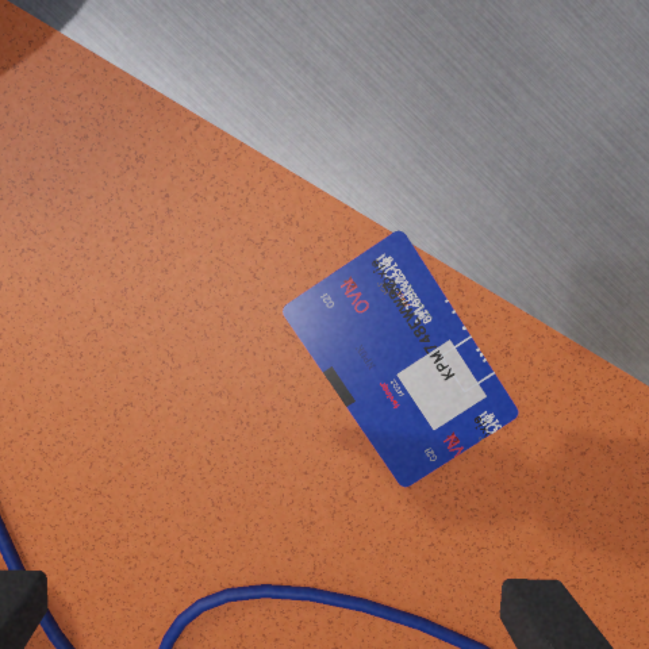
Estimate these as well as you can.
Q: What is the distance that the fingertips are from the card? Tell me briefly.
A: About 145 mm.
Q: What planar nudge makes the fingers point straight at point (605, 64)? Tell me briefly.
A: The move is 116 mm right and 116 mm up.
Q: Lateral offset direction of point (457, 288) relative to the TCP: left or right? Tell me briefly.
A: Pretty sure it's right.
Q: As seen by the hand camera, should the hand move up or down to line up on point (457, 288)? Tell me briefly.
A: In the picture, up.
